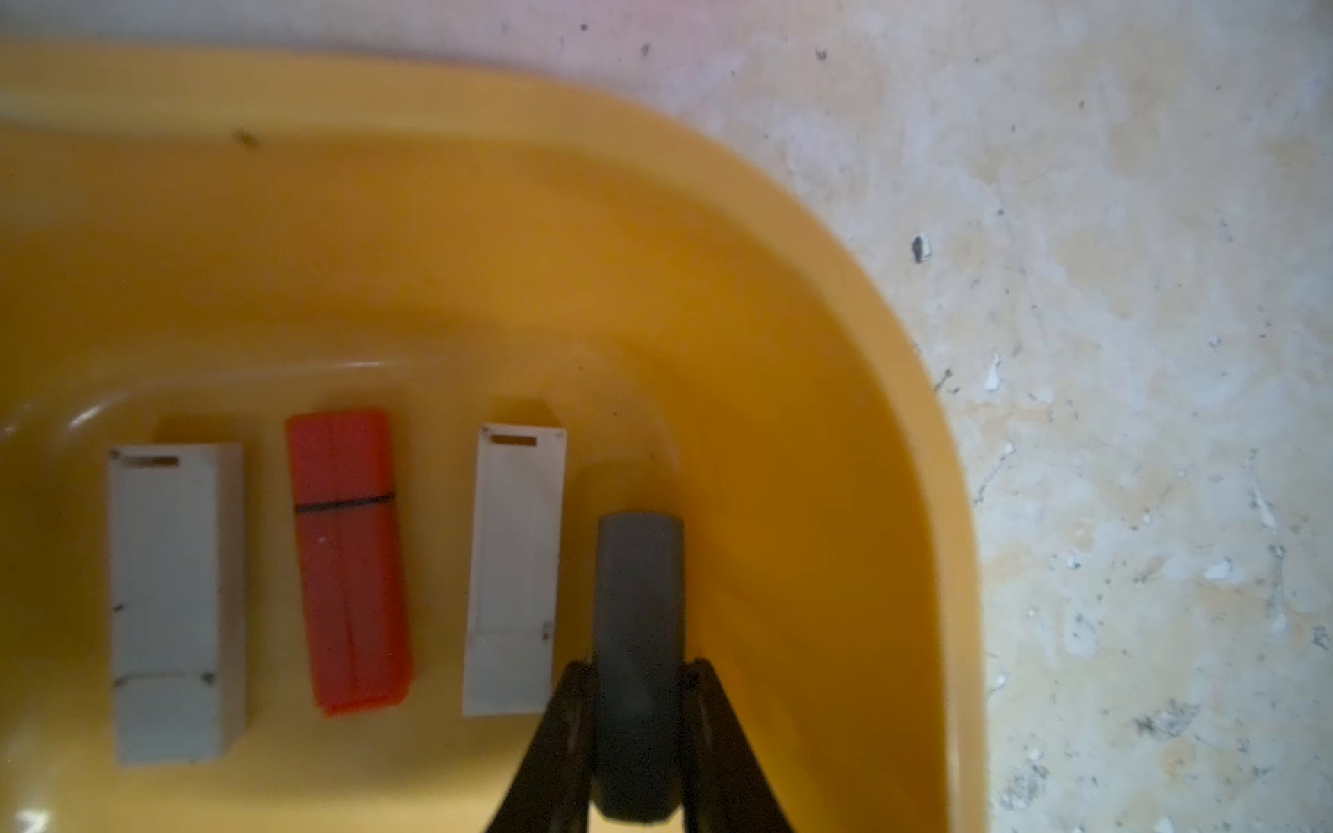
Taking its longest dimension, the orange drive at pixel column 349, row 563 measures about 55mm.
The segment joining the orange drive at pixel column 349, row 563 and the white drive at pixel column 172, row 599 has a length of 30mm.
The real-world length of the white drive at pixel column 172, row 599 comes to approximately 55mm.
